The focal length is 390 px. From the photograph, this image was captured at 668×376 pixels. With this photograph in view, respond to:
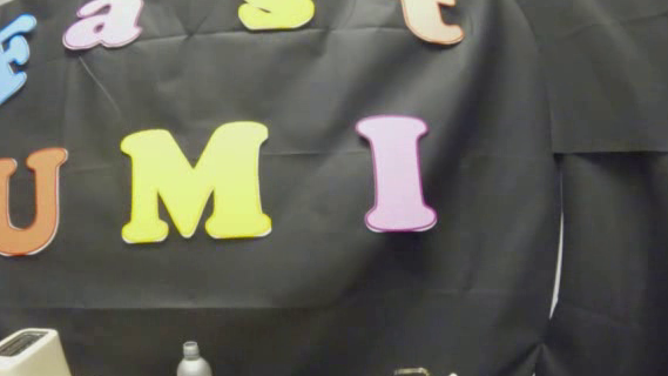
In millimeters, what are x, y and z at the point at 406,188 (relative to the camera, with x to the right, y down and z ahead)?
(160, -4, 834)

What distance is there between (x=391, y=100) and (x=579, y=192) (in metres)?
0.500

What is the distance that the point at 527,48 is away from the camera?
2.849 ft

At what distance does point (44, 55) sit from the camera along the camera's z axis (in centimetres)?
78.8

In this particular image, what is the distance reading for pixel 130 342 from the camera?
75.0cm

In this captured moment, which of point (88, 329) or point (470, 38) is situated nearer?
point (88, 329)

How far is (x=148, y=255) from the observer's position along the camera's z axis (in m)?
0.781

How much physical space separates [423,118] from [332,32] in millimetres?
321

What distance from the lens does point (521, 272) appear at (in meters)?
0.832

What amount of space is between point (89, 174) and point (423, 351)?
0.945m

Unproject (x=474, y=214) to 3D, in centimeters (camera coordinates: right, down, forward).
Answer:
(32.6, 5.2, 84.0)

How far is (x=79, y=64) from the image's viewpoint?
80.1cm

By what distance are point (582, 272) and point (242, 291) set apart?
2.651 feet

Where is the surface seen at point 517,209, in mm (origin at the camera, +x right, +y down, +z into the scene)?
(440, 30, 843)

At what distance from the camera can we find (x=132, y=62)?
2.700 feet

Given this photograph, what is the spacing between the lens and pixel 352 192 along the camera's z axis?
2.738 ft

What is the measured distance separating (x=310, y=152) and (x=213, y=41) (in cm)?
40.6

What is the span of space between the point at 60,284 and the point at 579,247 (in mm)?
1276

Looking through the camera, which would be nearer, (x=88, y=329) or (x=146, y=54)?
(x=88, y=329)

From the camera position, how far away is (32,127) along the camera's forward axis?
0.769 m
